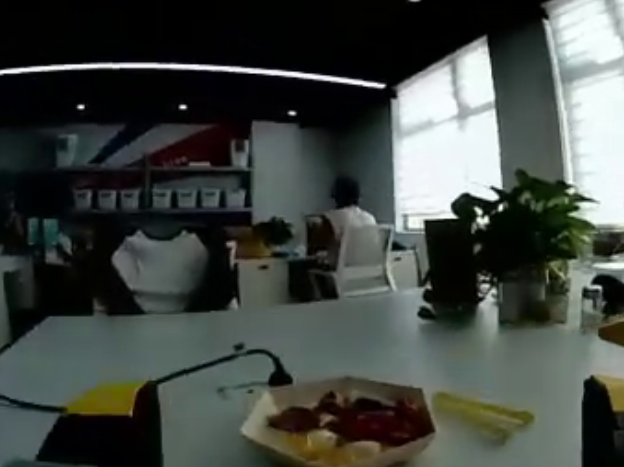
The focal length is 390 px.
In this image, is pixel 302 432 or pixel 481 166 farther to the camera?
pixel 481 166

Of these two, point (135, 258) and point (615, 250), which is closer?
point (135, 258)

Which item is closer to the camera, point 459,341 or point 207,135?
point 459,341

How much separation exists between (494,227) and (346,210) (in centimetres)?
190.2

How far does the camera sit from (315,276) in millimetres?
2808

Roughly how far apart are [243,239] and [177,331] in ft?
7.151

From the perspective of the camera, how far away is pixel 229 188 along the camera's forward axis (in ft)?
16.506

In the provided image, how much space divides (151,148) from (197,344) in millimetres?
4860

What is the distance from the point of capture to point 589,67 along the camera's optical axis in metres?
1.883

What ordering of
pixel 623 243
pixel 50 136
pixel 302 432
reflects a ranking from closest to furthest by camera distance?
pixel 302 432 → pixel 623 243 → pixel 50 136

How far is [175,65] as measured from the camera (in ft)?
10.370

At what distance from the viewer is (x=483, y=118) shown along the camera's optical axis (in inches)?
116.88

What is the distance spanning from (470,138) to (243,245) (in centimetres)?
213.4

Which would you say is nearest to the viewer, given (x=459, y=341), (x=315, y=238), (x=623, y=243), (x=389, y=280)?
(x=459, y=341)

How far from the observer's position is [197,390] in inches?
20.55

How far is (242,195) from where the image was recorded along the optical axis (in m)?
5.022

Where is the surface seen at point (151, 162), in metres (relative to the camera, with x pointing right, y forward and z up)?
(-2.204, 4.895, 0.922)

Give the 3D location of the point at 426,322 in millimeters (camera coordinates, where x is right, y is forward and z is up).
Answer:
(262, 861, -212)

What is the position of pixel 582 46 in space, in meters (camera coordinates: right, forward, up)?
(1.777, 1.905, 1.266)

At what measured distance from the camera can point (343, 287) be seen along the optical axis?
2.648 meters

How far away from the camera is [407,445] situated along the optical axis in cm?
30.8

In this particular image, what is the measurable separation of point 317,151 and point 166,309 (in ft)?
14.956

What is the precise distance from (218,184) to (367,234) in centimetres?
289.6
